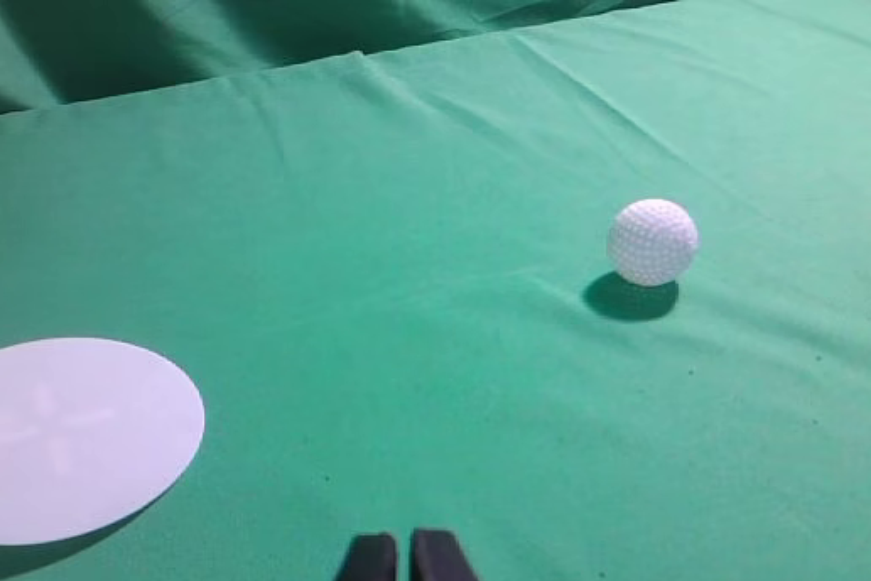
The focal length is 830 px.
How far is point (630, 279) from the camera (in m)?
0.385
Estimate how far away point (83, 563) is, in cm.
28.9
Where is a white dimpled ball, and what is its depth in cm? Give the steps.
Location: (652, 235)
Endpoints: (608, 243), (697, 243)
Size in the image = 697 - 608 = 89 px
Real size ≈ 3.8 cm
Distance = focal length · real size / size in the image = 830 · 3.8 / 89 = 35.4 cm
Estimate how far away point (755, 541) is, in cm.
27.7
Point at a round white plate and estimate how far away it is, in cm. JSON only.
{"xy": [44, 439], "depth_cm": 33.1}
